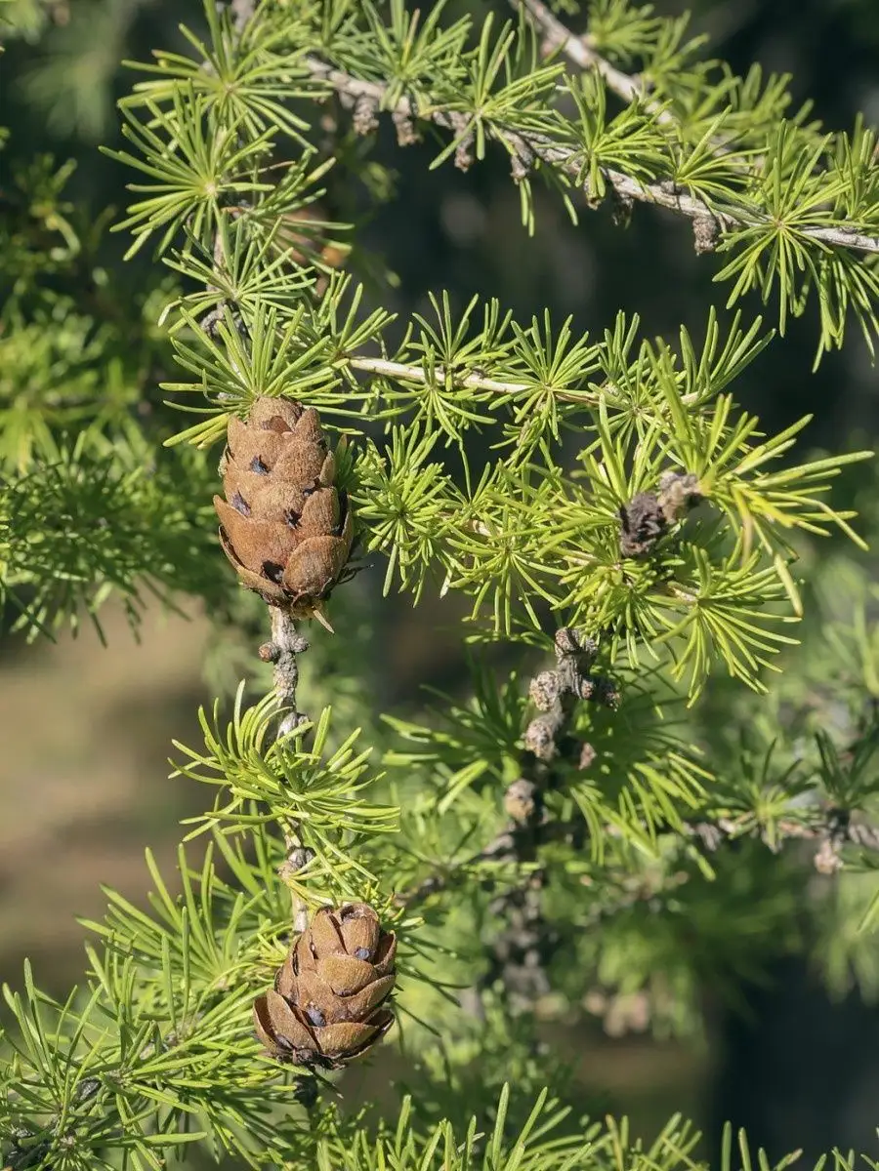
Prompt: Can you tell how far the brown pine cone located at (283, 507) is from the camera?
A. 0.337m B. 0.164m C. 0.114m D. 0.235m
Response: D

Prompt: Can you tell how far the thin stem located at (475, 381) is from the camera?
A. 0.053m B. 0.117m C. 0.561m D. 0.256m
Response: D

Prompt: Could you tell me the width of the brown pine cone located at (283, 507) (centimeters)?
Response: 1.8cm

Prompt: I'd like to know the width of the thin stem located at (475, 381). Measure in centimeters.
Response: 0.2cm

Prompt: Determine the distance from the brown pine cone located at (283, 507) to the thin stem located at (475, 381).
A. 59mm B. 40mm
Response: B

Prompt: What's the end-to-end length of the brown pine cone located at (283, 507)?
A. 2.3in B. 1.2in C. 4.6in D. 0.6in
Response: B

